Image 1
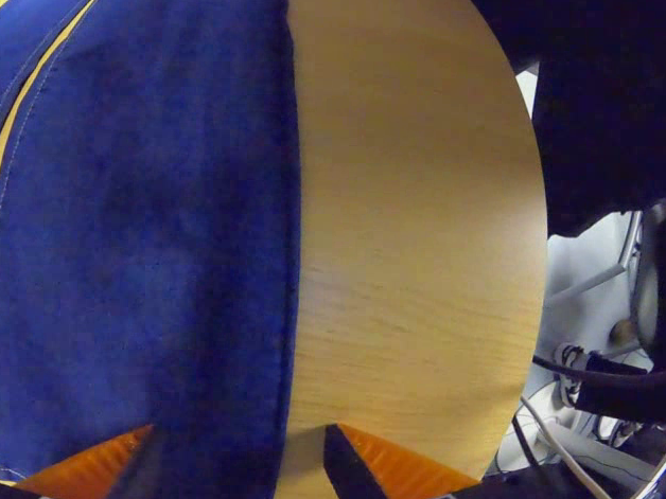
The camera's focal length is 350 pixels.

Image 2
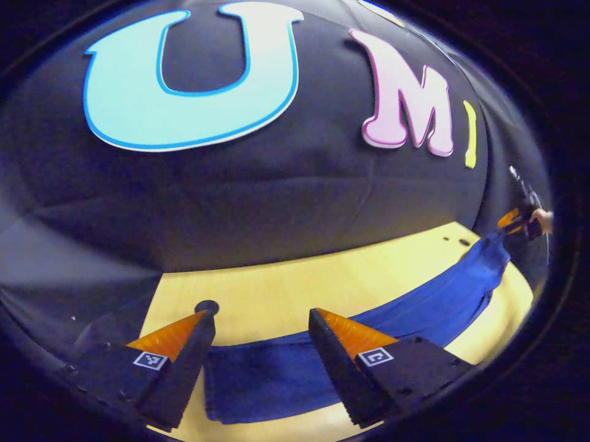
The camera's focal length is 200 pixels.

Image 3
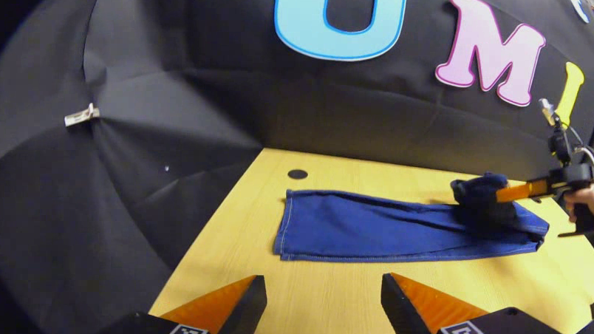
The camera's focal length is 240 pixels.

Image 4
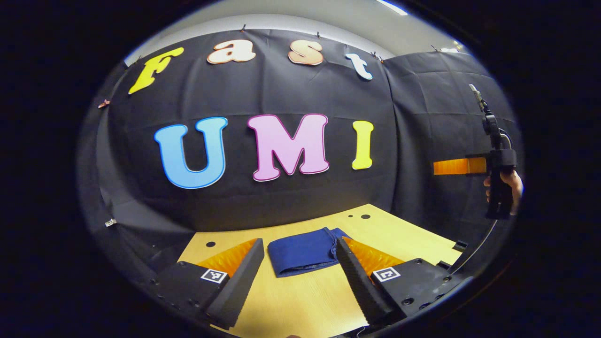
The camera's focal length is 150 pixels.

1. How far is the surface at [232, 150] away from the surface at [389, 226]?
Roughly 80.6 cm in a straight line.
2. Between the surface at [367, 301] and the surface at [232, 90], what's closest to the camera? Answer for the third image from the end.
Going with the surface at [232, 90].
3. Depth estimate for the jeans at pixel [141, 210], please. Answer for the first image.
About 11.5 cm from the camera.
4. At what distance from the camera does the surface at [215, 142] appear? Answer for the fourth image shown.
49.0 cm.
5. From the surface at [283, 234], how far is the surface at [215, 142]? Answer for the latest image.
roughly 54.7 cm
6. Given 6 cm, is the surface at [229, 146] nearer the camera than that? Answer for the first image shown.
No.
